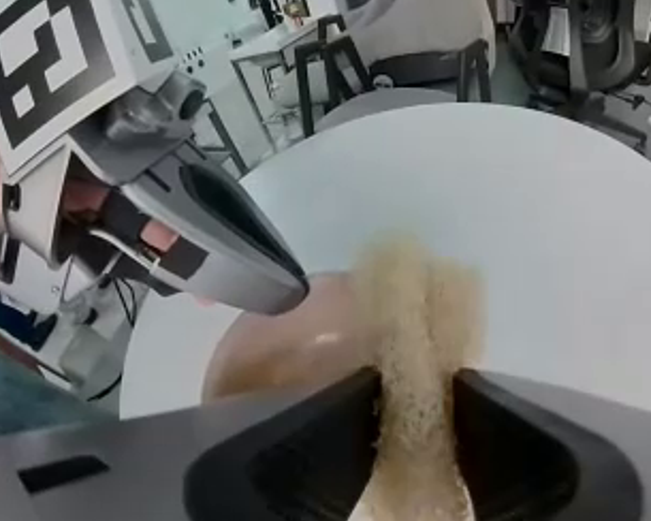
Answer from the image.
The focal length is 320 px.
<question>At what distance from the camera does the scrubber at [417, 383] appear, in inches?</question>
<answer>3.7 in.</answer>
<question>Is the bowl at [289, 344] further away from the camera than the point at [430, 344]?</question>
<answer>Yes.</answer>
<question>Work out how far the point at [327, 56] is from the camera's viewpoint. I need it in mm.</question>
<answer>886 mm.</answer>
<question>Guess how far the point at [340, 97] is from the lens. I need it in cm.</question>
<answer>98.7 cm.</answer>
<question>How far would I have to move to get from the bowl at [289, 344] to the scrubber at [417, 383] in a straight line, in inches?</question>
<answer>4.9 in.</answer>
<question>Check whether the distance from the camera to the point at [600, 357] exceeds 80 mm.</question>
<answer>Yes.</answer>
